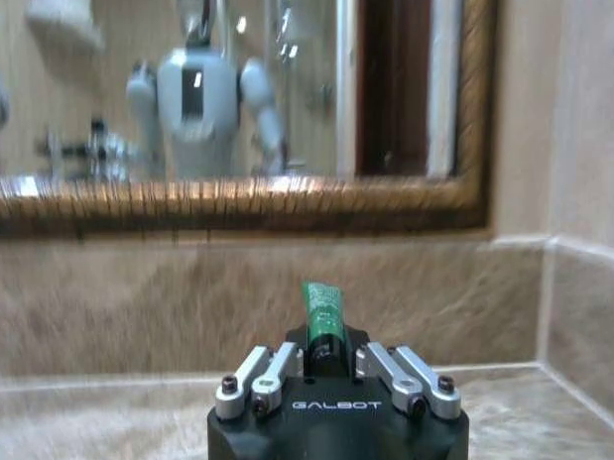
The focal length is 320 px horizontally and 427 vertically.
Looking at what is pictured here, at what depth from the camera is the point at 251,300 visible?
15.45 inches

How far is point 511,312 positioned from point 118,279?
1.597 feet

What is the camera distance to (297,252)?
1.279ft

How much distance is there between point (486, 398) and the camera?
0.361 m

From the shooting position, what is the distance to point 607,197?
338 mm

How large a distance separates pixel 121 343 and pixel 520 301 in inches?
19.59

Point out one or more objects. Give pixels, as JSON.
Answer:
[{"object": "small green tube", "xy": [323, 320]}]

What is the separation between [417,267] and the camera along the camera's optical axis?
39.7 centimetres

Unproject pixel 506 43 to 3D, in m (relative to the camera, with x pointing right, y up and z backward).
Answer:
(0.237, 0.167, -0.382)

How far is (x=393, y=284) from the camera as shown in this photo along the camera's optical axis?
398 mm

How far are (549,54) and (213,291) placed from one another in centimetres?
45.9

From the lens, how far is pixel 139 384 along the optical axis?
38.5 centimetres

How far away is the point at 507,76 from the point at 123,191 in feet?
1.514

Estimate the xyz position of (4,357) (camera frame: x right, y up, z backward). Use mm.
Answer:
(-359, -114, -381)

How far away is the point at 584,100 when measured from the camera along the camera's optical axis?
363 mm
